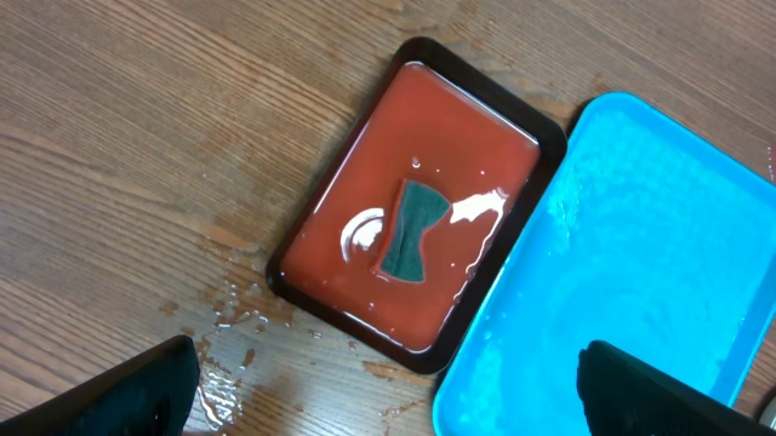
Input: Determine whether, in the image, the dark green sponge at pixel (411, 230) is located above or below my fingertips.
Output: above
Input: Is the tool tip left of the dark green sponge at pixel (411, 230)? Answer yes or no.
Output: yes
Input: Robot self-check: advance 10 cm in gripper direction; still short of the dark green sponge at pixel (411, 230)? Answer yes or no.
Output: yes
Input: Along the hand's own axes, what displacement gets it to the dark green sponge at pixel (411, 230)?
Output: right 2.1 cm / down 10.8 cm / forward 27.1 cm
